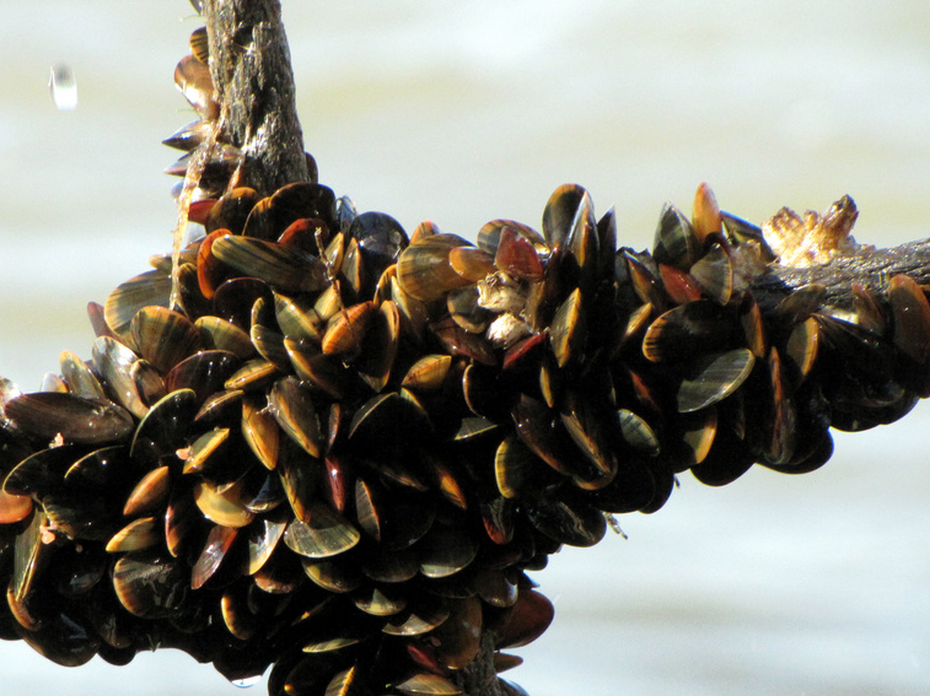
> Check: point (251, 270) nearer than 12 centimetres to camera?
No.
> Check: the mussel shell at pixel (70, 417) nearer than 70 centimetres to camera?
Yes.
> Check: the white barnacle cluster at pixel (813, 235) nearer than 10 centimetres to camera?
No.
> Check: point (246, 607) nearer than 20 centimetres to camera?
No.
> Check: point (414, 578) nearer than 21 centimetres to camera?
No.
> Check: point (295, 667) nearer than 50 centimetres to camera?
Yes.
